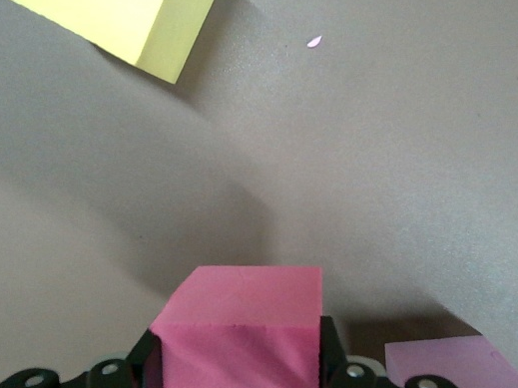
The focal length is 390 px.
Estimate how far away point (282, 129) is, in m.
0.219
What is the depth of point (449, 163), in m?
0.217
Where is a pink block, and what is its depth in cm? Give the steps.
Location: (238, 329)
Edges: (163, 350), (318, 350)
Apparent size = 318 - 163 = 155 px
Real size: about 5.2 cm
Depth = focal length * real size / apparent size = 390 * 5.2 / 155 = 13.1 cm
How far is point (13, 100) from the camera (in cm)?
22.4
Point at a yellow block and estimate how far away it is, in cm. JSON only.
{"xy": [140, 6], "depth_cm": 15.4}
